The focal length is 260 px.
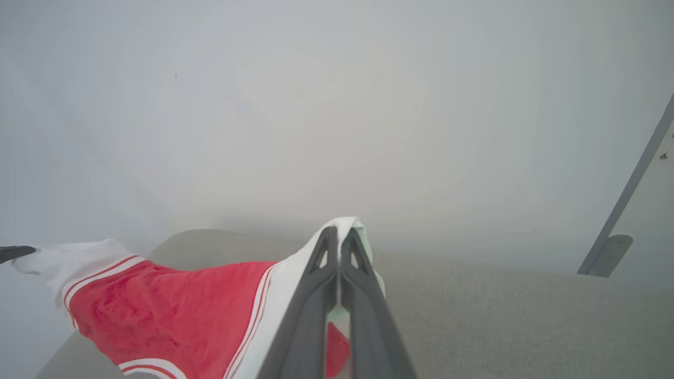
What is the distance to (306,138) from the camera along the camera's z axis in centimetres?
51.0

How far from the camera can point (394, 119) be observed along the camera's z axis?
43.8 centimetres

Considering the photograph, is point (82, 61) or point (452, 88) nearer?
point (452, 88)

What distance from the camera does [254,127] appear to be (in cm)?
52.9

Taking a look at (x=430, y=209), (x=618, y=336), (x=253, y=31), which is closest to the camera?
(x=618, y=336)

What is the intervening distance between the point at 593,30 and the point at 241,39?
480 millimetres

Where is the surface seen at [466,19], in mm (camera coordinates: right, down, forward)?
(165, -213, 324)

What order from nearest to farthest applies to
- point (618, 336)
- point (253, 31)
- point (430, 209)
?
point (618, 336)
point (253, 31)
point (430, 209)

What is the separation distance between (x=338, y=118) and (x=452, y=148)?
0.201m

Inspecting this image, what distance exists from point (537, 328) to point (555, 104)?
0.300 meters

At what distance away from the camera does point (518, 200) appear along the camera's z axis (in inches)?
18.22

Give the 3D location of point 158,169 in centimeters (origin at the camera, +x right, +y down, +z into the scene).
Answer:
(-46.8, -5.1, 68.3)

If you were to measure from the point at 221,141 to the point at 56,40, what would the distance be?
409 mm

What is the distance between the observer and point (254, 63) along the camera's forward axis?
17.45 inches

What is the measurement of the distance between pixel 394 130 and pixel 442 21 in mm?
170

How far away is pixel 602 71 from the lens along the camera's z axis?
1.037ft

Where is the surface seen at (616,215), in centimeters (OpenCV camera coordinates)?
(51.7, 4.9, 46.2)

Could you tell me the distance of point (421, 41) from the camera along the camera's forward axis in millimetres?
355

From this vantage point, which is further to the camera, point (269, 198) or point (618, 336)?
point (269, 198)

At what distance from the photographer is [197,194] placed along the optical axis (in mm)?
707

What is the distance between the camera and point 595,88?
0.330 meters

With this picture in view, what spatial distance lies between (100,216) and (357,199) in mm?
924

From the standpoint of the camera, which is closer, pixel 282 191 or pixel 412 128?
pixel 412 128
